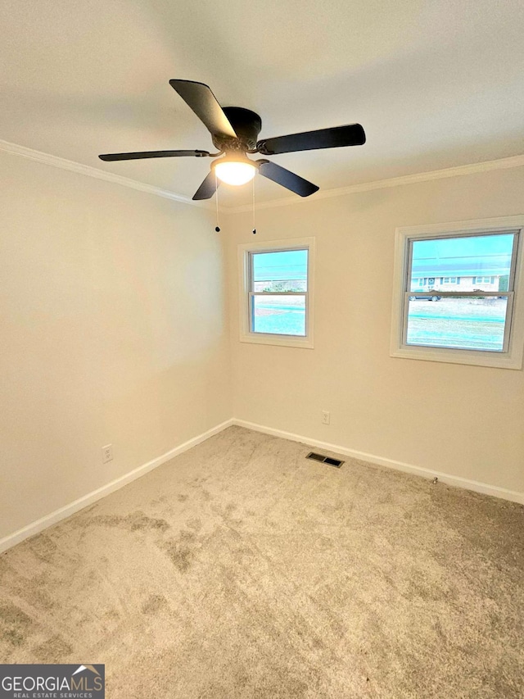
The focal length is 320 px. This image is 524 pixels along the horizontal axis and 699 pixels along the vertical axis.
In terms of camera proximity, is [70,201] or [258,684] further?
[70,201]

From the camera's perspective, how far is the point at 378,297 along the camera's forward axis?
111 inches

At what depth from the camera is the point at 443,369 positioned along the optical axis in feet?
8.57

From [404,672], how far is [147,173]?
3192 mm

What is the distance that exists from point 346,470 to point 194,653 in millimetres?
1838

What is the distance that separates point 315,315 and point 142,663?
2.65 metres

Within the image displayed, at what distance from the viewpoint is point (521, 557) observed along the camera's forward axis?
1.94 metres

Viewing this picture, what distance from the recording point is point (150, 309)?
2.83m

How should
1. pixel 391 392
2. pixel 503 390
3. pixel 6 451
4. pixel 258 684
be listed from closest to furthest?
pixel 258 684 < pixel 6 451 < pixel 503 390 < pixel 391 392

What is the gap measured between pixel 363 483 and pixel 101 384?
7.47 ft

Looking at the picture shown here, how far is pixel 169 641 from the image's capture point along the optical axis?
1.49m

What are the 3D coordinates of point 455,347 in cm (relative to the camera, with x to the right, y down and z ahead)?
(154, -1, 259)

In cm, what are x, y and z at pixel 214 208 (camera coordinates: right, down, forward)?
(-50, -147, 338)

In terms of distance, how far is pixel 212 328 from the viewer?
354 cm

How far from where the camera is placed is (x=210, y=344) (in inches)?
139

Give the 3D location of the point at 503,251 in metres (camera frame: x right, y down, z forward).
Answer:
(1.75, -0.71, 2.35)

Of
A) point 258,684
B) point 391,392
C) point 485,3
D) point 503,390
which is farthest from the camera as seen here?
point 391,392

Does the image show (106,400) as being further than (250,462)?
No

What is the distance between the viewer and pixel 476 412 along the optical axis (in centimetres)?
253

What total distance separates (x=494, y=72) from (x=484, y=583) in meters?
2.47

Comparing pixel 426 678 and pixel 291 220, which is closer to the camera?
pixel 426 678

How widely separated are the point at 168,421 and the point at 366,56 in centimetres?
291

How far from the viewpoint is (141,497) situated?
2.58 m
